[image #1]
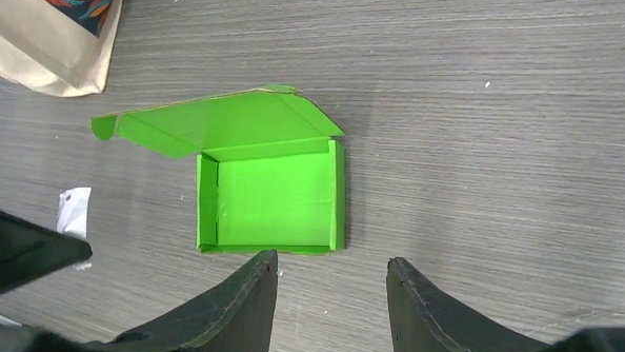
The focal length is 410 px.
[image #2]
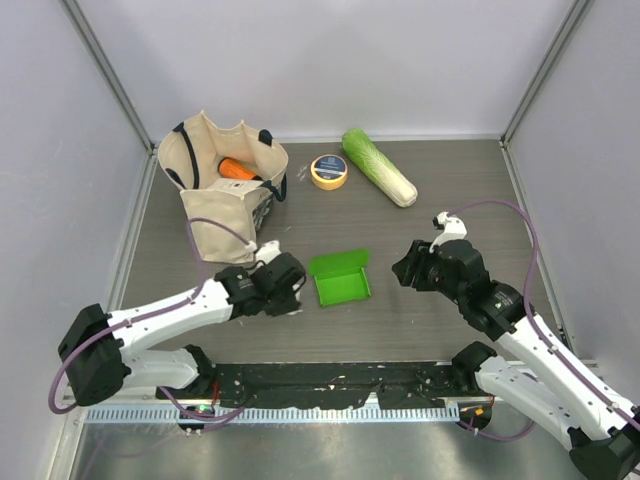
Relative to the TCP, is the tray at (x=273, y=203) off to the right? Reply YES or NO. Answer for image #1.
NO
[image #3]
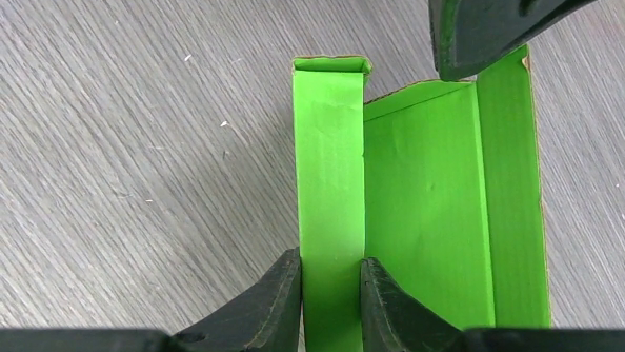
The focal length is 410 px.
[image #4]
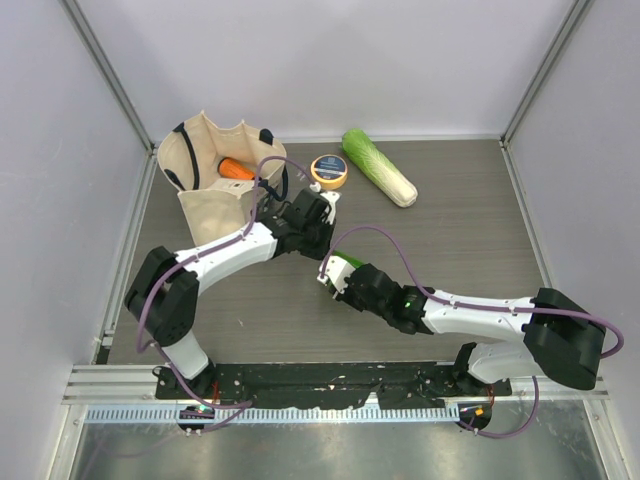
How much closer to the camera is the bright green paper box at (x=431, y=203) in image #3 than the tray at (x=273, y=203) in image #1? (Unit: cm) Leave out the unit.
17.7
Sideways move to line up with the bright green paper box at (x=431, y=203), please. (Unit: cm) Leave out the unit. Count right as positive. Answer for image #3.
4.1
